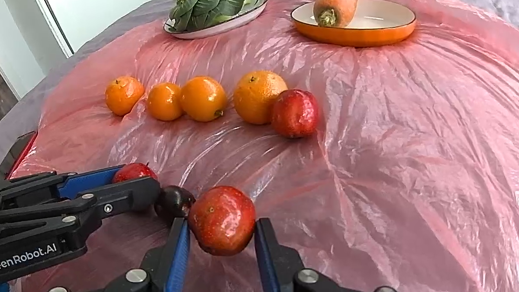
Suppose something hits the red apple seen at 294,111 on the side next to the nearly black round fruit seen at 175,201. Does the red apple move left or right in the image? Format: JSON

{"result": "right"}

A gripper starting at the camera moves straight at a fixed speed. Which of the red apple or the bright red round fruit seen at 223,216 takes more time to reach? Format: JSON

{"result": "the red apple"}

With y measured downward from the top of the image, whose center has the lower y number, the bright red round fruit seen at 223,216 or the red apple? Format: JSON

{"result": "the red apple"}

With the photo rotated by two full turns, is the nearly black round fruit seen at 175,201 to the left or right of the red apple? Format: JSON

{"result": "left"}

Flicking between left and right images of a stereo camera here, which would appear to jump more: the bright red round fruit seen at 223,216 or the red apple? Format: JSON

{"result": "the bright red round fruit"}

